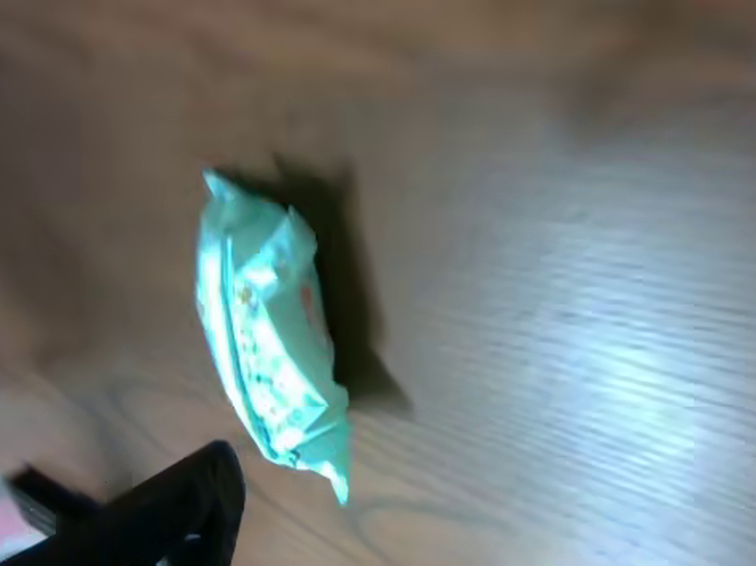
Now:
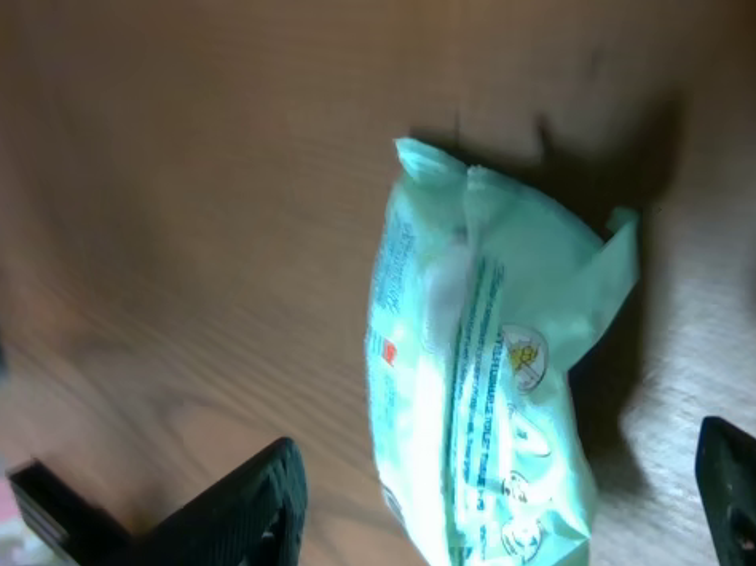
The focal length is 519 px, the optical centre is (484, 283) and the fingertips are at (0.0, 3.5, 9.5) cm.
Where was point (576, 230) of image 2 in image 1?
[278, 211]
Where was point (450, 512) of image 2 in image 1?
[250, 405]
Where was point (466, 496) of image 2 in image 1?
[254, 390]
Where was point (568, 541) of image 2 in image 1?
[316, 408]
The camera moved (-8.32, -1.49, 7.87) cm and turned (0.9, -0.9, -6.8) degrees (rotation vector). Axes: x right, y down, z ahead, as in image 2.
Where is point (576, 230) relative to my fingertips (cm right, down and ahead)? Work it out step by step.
Match in image 1: (278, 211)
Lens distortion: small
Corrected for the turn = (278, 211) rotated by (-0.9, 0.9, 6.8) degrees = (297, 196)
Parallax in x = 297 - 576 = -279 px
Pixels from centre = 297 - 484 = -187 px
Depth = (focal length * move right - pixels from centre * move ahead) / parallax = (519 * (-8.32) - (-187) * 7.87) / (-279) = (-4318.08 - (-1471.69)) / (-279) = -2846.39 / (-279) = 10.2 cm
Right of the camera = (x - centre x) * depth / focal length = (576 - 484) * 10.2 / 519 = 1.8 cm
Down from the camera = (y - centre y) * depth / focal length = (230 - 283) * 10.2 / 519 = -1.0 cm
From the fingertips = (right, down, depth) - fingertips = (1.8, -1.0, 10.2) - (0.0, 3.5, 9.5) = (1.8, -4.5, 0.7) cm
If I closed now, would that point be between the fingertips? no
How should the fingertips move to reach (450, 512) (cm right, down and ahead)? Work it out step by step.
Match in image 1: (250, 405)
Lens distortion: small
Corrected for the turn = (250, 405) rotated by (-0.9, 0.9, 6.8) degrees = (246, 385)
Parallax in x = 246 - 450 = -204 px
Pixels from centre = 246 - 484 = -238 px
Depth = (focal length * move right - pixels from centre * move ahead) / parallax = (519 * (-8.32) - (-238) * 7.87) / (-204) = (-4318.08 - (-1873.06)) / (-204) = -2445.02 / (-204) = 12.0 cm
Right of the camera = (x - centre x) * depth / focal length = (450 - 484) * 12.0 / 519 = -0.8 cm
Down from the camera = (y - centre y) * depth / focal length = (512 - 283) * 12.0 / 519 = 5.3 cm
From the fingertips = (right, down, depth) - fingertips = (-0.8, 5.3, 12.0) - (0.0, 3.5, 9.5) = (-0.8, 1.8, 2.5) cm
If I closed now, would that point be between the fingertips? no
